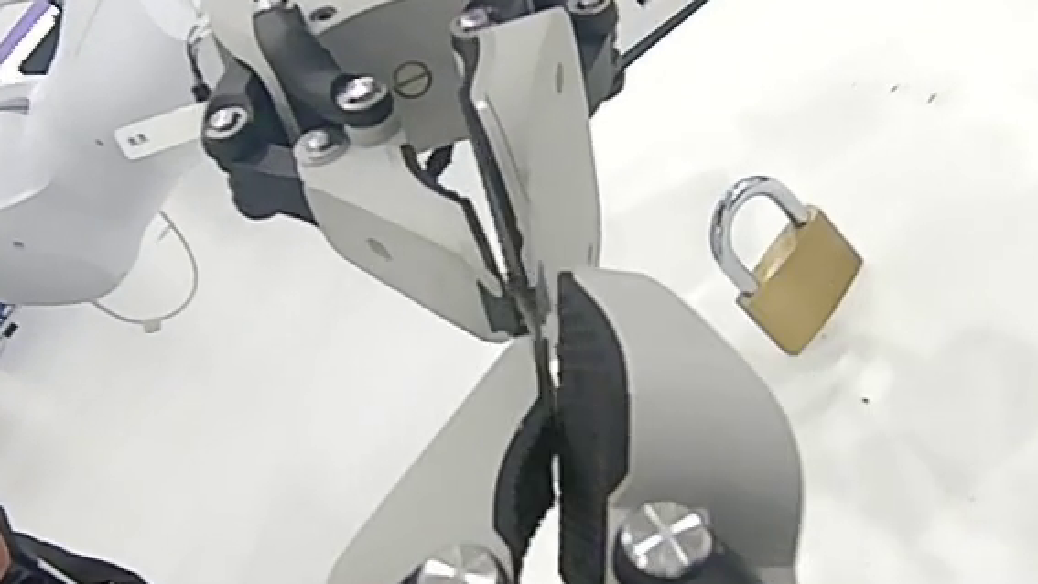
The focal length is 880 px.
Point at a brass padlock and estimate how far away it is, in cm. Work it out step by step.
Location: (789, 271)
Edges: (737, 298), (823, 212)
Span in the image = √((823 - 737)² + (298 - 212)²) = 122 px
True span ≈ 4.2 cm
Distance from the camera = focal length × true span / span in the image = 880 × 4.2 / 122 = 30.3 cm
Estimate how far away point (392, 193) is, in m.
0.16
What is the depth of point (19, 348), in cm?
558.9
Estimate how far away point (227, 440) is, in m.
3.02
